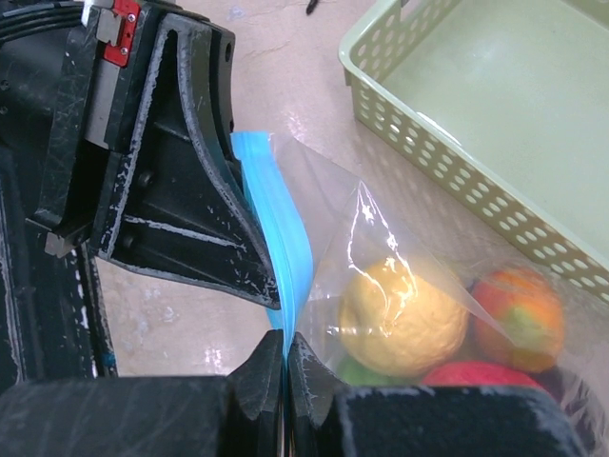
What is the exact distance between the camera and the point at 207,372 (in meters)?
0.32

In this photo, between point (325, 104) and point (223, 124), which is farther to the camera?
point (325, 104)

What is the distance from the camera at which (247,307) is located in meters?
0.33

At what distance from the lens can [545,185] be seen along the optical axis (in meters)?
0.32

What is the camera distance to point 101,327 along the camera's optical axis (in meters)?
0.33

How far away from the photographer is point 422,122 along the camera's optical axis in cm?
26.1

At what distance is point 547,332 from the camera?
23.7cm

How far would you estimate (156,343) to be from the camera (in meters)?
0.33

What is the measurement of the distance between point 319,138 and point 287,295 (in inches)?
9.54

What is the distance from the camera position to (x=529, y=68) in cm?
34.4

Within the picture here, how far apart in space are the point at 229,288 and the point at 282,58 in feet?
0.86

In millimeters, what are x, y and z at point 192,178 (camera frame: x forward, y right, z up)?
(162, -44, 20)

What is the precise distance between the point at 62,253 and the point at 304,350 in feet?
0.33

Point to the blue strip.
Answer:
(275, 219)

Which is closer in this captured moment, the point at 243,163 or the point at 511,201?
the point at 243,163

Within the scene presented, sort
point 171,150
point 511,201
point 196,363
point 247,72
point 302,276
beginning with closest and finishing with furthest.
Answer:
point 302,276 → point 171,150 → point 511,201 → point 196,363 → point 247,72

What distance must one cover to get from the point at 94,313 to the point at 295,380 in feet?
0.99

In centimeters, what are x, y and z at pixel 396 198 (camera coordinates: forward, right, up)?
(33.3, 7.3, 2.4)
